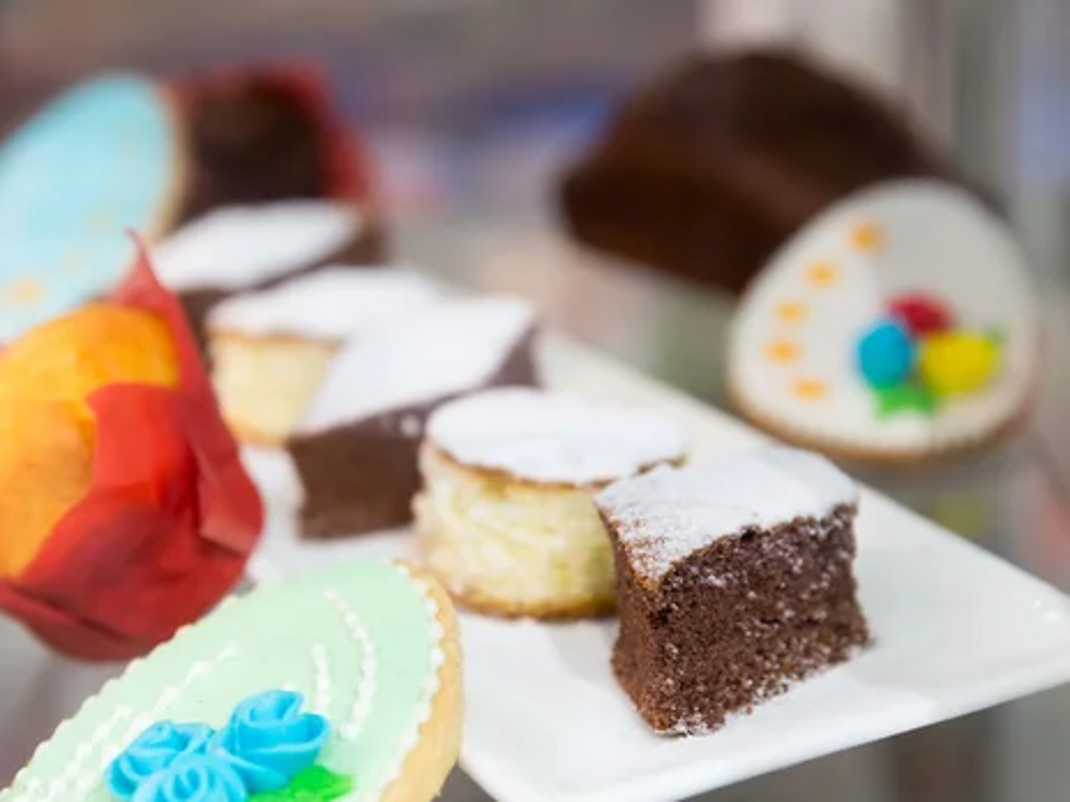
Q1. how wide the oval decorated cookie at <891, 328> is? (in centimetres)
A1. 8.7

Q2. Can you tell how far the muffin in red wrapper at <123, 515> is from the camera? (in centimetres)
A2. 60.7

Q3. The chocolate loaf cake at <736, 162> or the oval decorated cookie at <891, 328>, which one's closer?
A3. oval decorated cookie

